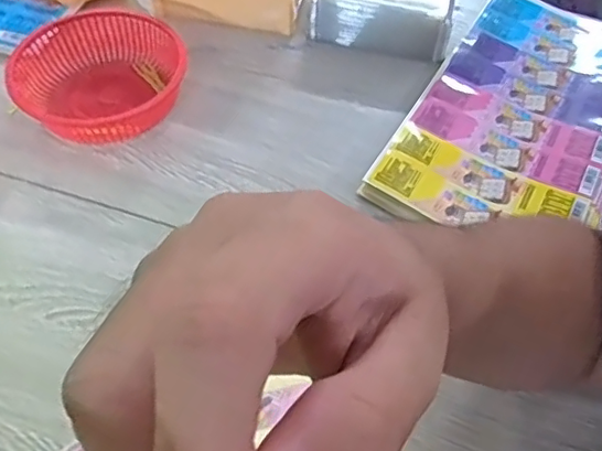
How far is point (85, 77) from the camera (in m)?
0.53
